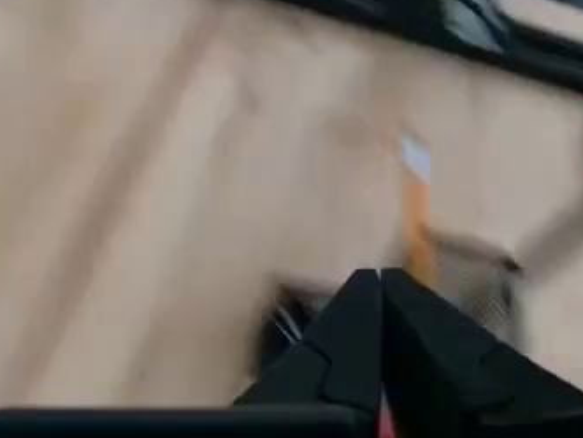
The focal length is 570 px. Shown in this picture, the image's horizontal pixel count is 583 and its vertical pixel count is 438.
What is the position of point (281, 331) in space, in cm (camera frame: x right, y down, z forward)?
(-0.5, 6.3, 32.1)

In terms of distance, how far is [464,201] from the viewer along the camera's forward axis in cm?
41.9

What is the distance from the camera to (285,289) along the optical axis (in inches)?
13.42

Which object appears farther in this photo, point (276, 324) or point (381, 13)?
point (381, 13)

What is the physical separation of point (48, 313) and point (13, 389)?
4.1 cm

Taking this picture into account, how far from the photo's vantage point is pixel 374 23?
1.721ft

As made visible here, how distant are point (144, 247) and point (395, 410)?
0.897 ft

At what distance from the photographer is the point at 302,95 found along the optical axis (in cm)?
45.6

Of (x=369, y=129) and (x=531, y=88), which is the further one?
(x=531, y=88)

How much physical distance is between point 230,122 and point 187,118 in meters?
0.032

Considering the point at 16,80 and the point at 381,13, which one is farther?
the point at 381,13

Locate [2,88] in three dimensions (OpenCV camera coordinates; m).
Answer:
(-0.199, -0.090, 0.395)

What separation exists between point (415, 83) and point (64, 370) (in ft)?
1.190

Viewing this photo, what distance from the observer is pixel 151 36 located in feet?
1.521

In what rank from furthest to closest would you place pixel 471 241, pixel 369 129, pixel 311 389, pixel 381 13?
1. pixel 381 13
2. pixel 369 129
3. pixel 471 241
4. pixel 311 389

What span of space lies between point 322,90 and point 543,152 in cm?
19.8

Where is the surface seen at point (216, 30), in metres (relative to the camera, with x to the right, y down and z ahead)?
(-0.064, -0.162, 0.485)

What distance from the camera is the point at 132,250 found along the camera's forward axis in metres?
0.338

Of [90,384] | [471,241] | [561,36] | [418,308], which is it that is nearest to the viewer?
[418,308]

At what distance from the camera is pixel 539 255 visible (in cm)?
40.1

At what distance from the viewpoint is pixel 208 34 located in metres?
0.481

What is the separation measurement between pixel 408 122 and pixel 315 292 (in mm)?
192

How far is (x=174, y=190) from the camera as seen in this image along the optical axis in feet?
1.217
